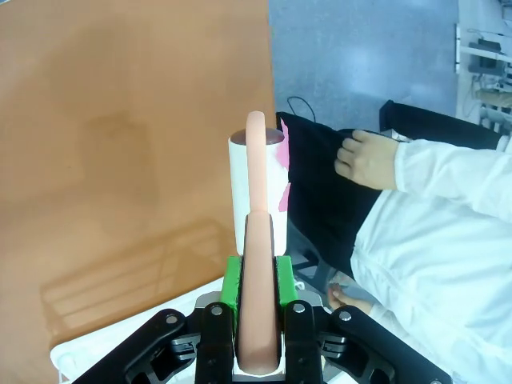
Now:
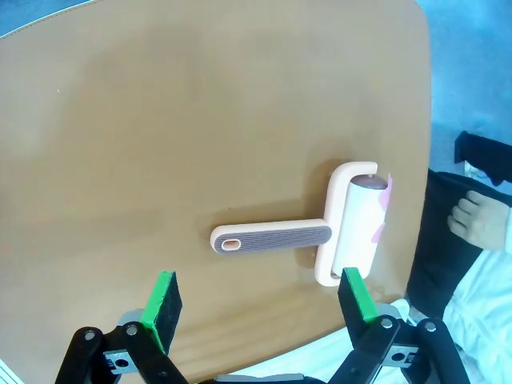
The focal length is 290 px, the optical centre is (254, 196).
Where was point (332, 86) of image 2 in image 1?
[150, 53]
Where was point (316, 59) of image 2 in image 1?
[133, 32]
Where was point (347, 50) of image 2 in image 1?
[166, 20]
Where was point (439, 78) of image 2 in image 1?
[361, 49]
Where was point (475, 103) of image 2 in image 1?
[402, 73]
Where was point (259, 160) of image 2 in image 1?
[88, 124]
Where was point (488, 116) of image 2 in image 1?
[417, 86]
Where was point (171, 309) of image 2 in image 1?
on the gripper
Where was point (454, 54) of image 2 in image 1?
[378, 26]
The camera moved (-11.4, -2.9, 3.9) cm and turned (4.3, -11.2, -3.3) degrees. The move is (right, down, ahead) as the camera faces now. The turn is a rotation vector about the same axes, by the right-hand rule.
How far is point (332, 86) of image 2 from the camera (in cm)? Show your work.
Same point in image 1: (150, 53)
Lens distortion: too large to triangulate
Estimated depth ≈ 24.2 cm
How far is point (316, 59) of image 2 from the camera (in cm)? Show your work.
Same point in image 1: (133, 32)
Lens distortion: too large to triangulate
Estimated depth ≈ 22.7 cm
